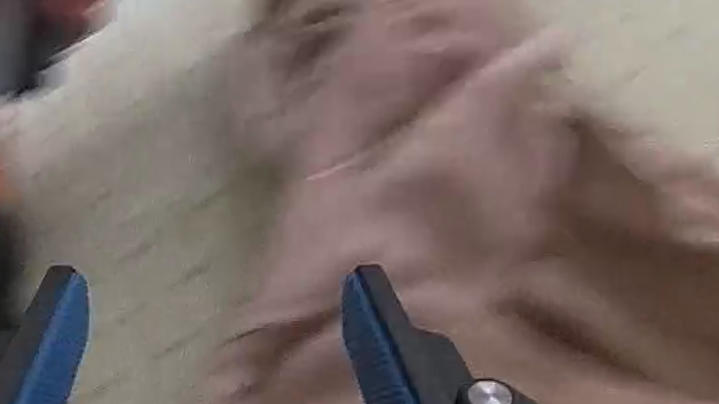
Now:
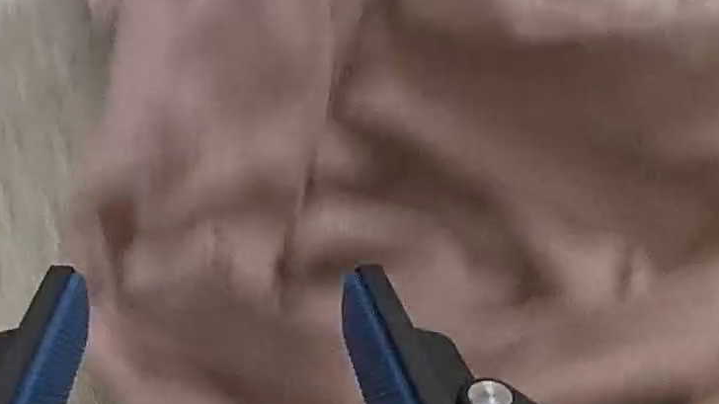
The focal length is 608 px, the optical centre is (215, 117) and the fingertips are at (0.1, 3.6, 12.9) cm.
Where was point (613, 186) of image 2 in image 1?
out of view
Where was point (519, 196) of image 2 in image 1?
[656, 381]
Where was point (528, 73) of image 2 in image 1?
[679, 273]
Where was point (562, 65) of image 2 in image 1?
[710, 269]
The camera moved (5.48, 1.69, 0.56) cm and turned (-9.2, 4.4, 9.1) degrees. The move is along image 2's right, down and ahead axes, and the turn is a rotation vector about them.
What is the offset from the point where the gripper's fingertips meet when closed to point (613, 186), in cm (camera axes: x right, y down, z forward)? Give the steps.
In image 1: out of view, so can't triangulate
Depth ≈ 14.4 cm
Right of the camera ≈ 11.2 cm
Down from the camera ≈ 1.9 cm
From the fingertips = (right, down, depth) - fingertips = (11.2, 1.9, 14.4) - (0.1, 3.6, 12.9) = (11.1, -1.7, 1.5) cm
Between the fingers? no
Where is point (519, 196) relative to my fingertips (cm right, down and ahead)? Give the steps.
In image 1: (656, 381)
Lens distortion: too large to triangulate
Depth ≈ 15.8 cm
Right of the camera ≈ 8.7 cm
Down from the camera ≈ 2.2 cm
From the fingertips = (right, down, depth) - fingertips = (8.7, 2.2, 15.8) - (0.1, 3.6, 12.9) = (8.6, -1.4, 2.9) cm
Between the fingers? no
